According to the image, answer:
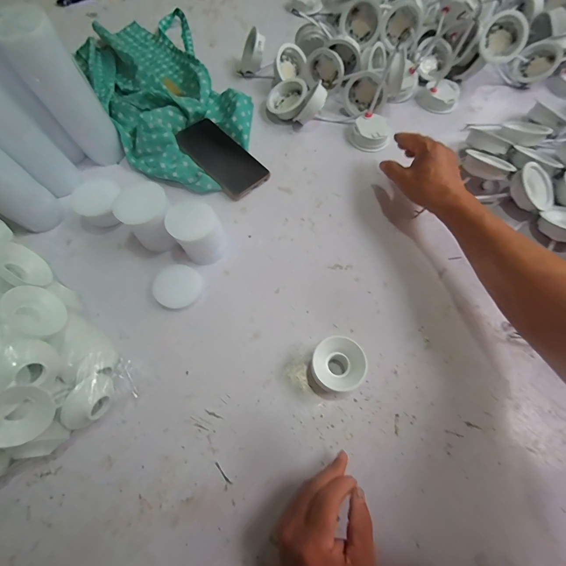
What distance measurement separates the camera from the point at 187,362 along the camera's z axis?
1.233 feet

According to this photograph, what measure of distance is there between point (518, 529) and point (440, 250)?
322 millimetres

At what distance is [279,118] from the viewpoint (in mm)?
543

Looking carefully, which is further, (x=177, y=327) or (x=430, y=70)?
(x=430, y=70)

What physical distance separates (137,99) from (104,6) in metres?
0.383

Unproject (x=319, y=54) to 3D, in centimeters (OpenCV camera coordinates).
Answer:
(6.4, -39.7, 53.6)

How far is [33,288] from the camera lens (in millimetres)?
321

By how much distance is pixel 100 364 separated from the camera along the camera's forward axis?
1.095ft

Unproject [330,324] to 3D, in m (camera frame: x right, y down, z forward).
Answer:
(0.061, 0.053, 0.397)

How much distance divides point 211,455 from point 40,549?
0.176 metres

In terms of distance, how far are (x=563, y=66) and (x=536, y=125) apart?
206 mm

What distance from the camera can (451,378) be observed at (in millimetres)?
370

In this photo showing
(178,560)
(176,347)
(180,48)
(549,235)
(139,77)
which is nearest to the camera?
(178,560)

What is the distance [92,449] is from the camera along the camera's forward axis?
1.104 ft

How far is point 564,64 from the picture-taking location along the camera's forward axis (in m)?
0.587

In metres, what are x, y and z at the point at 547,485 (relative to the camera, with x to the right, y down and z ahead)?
(0.279, 0.214, 0.325)

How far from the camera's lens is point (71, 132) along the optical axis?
1.449ft

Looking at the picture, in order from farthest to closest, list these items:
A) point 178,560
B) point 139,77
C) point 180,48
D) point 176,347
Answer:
point 180,48 → point 139,77 → point 176,347 → point 178,560

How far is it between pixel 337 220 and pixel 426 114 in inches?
11.72

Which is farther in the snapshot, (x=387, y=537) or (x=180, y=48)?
(x=180, y=48)

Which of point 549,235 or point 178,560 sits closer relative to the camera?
point 178,560

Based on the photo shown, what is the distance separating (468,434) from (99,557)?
39.7 cm

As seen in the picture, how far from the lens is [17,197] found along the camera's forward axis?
1.301 ft
